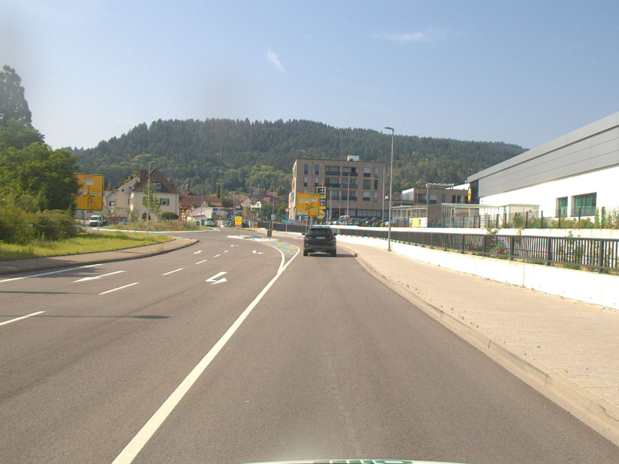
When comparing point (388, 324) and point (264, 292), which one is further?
point (264, 292)

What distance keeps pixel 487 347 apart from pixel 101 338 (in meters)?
5.31

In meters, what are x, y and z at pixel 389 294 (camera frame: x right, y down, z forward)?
(1.99, 1.46, 15.42)

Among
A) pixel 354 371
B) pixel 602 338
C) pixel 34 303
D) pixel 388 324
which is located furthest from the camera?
pixel 34 303

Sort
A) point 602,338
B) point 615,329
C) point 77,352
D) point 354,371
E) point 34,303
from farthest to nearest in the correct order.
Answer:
1. point 34,303
2. point 615,329
3. point 602,338
4. point 77,352
5. point 354,371

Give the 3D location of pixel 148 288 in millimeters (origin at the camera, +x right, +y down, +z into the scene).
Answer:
(-4141, 1387, 16207)

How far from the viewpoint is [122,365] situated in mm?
7041

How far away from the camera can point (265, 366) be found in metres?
7.09

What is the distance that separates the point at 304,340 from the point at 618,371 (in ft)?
13.3

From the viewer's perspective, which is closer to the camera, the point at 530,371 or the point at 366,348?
the point at 530,371

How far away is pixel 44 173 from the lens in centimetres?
4958

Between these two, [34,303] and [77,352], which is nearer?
[77,352]

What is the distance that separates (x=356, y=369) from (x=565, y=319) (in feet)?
16.2

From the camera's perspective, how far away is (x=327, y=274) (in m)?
21.6

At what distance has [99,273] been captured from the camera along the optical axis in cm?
2111

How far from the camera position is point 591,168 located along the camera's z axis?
4111cm

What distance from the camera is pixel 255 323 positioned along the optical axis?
408 inches

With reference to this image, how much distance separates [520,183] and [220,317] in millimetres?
51499

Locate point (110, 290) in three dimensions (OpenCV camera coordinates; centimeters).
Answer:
(-484, 137, 1538)

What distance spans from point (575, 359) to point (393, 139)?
36.5 metres

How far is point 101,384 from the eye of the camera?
6.29m

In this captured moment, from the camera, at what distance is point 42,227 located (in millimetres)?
32869

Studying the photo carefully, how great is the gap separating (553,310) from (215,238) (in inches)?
2641
